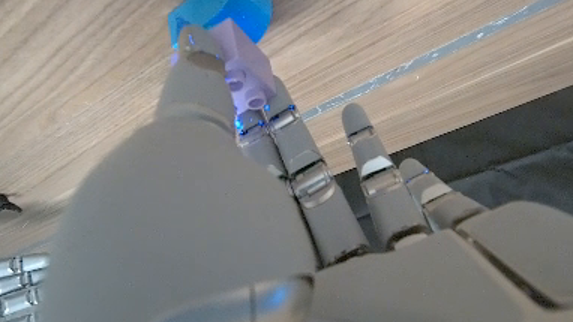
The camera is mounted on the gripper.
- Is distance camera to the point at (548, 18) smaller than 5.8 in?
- no
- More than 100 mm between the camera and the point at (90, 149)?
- yes
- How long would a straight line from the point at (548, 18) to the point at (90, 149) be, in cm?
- 41.1 cm
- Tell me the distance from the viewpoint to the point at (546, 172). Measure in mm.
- 435 mm
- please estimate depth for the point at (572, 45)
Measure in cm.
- 32.9 cm
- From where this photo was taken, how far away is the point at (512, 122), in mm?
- 466 mm
